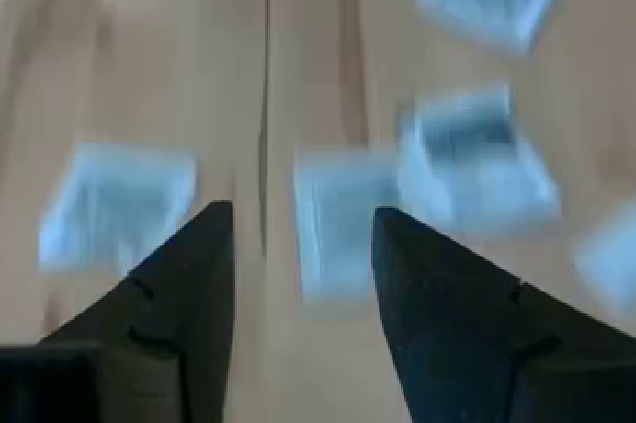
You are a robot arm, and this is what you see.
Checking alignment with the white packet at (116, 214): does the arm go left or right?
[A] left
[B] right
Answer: A
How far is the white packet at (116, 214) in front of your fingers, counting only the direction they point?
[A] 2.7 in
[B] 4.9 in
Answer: B
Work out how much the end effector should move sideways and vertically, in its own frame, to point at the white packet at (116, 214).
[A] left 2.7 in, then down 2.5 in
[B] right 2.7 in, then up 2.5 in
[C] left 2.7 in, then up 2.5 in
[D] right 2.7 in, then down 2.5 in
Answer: A
